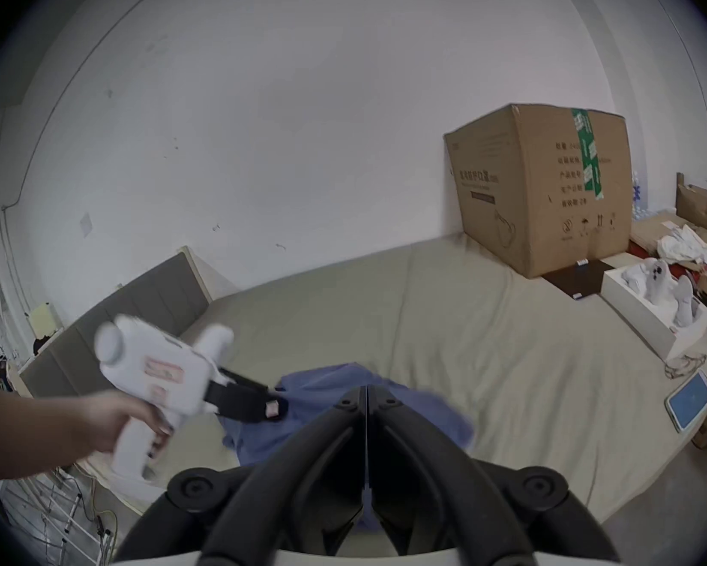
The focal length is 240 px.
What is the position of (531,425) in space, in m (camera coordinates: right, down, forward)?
(0.262, 0.212, 0.255)

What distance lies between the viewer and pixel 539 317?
443mm

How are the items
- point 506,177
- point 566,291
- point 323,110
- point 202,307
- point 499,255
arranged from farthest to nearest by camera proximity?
point 202,307
point 323,110
point 499,255
point 506,177
point 566,291

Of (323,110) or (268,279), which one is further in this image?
(268,279)

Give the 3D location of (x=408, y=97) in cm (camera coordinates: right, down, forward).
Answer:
(24.0, -85.4, 88.7)

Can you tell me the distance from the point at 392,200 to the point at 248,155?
0.748 m

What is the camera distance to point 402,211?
1.120 m

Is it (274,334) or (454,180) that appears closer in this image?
(274,334)

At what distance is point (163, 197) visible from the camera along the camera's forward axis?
111.9cm

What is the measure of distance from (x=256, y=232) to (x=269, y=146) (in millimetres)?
441

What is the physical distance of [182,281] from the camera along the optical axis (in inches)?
44.85

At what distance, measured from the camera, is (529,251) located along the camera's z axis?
0.568m

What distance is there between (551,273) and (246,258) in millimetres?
1370

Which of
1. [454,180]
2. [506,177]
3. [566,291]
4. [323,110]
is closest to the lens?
[566,291]

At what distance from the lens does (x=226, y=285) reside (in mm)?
1328

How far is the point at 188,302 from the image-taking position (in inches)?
45.09

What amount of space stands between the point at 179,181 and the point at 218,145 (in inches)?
12.94

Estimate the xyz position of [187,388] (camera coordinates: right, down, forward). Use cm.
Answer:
(-13.8, 8.5, 15.9)

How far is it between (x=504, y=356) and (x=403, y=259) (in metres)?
0.647

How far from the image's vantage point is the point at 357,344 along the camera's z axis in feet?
1.878

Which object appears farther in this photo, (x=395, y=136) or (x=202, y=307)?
(x=202, y=307)

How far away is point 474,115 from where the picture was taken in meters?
0.888

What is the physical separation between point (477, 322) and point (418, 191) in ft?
2.536
